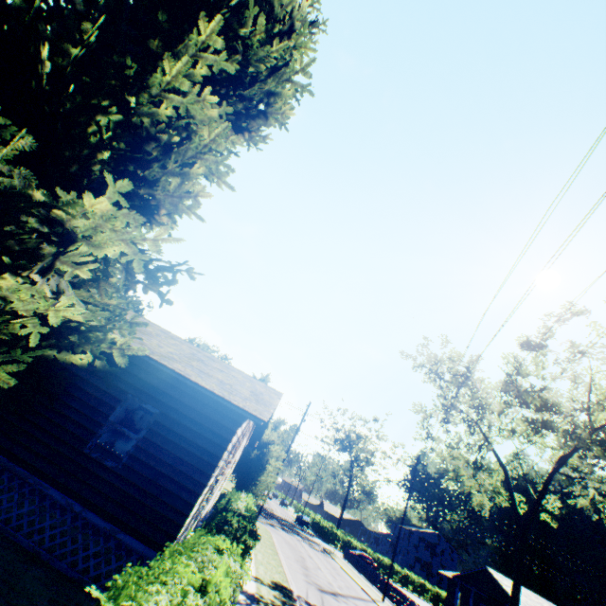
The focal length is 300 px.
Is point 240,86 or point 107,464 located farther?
point 240,86

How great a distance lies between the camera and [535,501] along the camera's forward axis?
834 inches

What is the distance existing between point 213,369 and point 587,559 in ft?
252

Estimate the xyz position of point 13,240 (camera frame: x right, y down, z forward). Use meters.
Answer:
(-5.88, -1.26, 6.16)

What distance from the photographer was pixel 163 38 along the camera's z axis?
700 centimetres

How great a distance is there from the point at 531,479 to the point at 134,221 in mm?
89354

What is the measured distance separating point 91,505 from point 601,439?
28196mm

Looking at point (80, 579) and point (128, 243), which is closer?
point (128, 243)

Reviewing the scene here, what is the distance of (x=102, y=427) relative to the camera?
7.86 m

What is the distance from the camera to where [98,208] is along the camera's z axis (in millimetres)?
5871

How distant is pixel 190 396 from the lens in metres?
8.56

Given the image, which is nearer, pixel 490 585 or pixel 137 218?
pixel 137 218

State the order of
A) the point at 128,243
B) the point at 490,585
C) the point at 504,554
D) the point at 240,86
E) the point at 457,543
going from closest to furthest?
the point at 128,243 < the point at 240,86 < the point at 490,585 < the point at 504,554 < the point at 457,543

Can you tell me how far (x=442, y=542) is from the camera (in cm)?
6291

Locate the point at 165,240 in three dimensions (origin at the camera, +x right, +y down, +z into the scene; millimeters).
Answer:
(-2737, -1232, 6020)

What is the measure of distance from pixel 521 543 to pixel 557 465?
5800 mm

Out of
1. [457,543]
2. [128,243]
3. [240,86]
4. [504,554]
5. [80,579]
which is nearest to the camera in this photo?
[128,243]

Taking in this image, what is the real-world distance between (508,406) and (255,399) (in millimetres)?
22297

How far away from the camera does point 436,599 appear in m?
48.6

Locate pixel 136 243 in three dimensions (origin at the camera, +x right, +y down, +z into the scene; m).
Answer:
(-4.27, -1.52, 7.79)

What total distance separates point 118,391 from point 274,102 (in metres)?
10.4

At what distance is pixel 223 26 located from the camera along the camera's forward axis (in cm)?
905

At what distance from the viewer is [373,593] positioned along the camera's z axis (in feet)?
86.1
